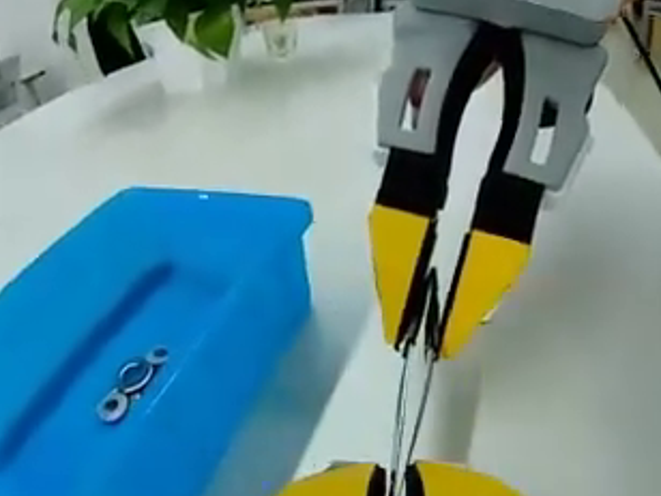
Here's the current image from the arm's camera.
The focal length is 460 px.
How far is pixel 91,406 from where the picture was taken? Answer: 0.173 m.
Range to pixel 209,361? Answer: 0.141 m.
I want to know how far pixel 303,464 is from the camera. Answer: 0.147 m.
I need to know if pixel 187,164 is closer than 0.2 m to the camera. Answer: No.
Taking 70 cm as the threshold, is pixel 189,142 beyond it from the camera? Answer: No.
